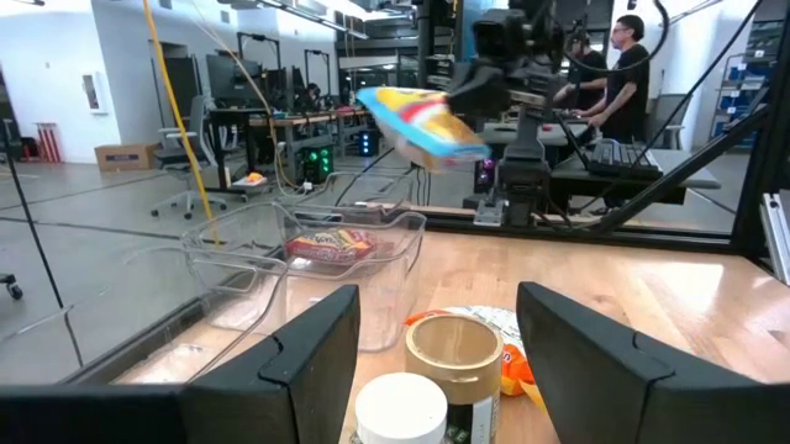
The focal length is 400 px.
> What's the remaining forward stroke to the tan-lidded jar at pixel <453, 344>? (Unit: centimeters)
11.4
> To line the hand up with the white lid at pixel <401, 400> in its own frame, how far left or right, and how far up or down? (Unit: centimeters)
left 0.9 / down 9.0
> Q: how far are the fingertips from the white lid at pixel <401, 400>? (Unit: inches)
4.2
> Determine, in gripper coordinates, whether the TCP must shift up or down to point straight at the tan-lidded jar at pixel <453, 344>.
down
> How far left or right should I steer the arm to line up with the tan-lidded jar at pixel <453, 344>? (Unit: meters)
right 0.024
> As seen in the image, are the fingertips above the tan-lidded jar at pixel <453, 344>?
yes
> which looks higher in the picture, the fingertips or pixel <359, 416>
the fingertips
